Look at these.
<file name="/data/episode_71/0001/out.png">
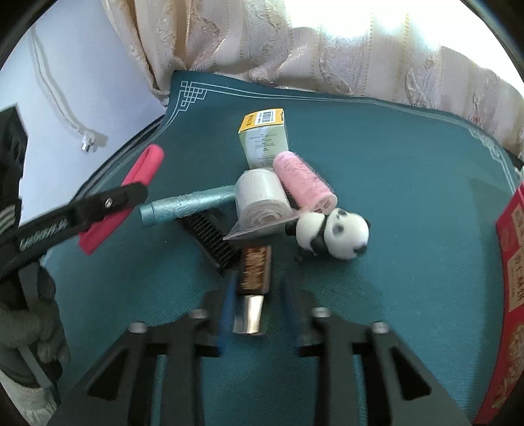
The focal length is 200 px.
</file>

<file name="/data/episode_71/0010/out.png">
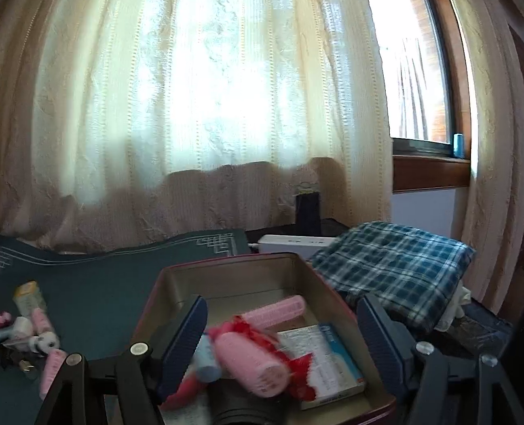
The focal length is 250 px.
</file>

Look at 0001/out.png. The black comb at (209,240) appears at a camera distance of 14.8 centimetres.
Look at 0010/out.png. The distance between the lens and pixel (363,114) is 47.1 centimetres.
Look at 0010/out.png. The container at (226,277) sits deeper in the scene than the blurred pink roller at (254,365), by 18.2 centimetres.
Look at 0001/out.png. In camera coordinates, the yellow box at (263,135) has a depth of 17.9 centimetres.
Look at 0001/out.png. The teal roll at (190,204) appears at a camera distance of 15.9 centimetres.
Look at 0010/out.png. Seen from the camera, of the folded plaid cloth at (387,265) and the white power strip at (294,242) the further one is the white power strip.
